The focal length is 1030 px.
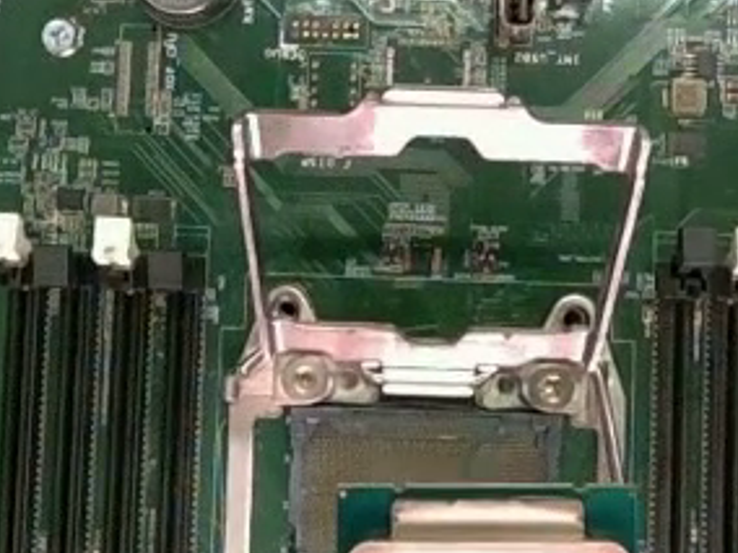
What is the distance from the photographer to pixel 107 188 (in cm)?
20.3

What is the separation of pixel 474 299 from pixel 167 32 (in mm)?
80

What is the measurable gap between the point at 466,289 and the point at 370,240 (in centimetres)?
2.1

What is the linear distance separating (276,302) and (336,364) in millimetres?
17

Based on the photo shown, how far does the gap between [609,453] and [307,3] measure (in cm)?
10.5

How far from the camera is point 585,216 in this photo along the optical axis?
0.200 m

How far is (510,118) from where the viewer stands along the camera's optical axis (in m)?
0.147

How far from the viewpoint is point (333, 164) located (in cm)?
20.1

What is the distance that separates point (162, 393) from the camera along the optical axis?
20.2 cm

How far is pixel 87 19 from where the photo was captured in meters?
0.203

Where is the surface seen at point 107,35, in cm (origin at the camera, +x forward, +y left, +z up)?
(20.3, 5.2, 4.8)

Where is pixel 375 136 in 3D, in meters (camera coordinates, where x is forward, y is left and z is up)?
(0.150, -0.001, 0.021)

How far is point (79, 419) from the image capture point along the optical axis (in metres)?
0.202

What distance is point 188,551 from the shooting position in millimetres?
203
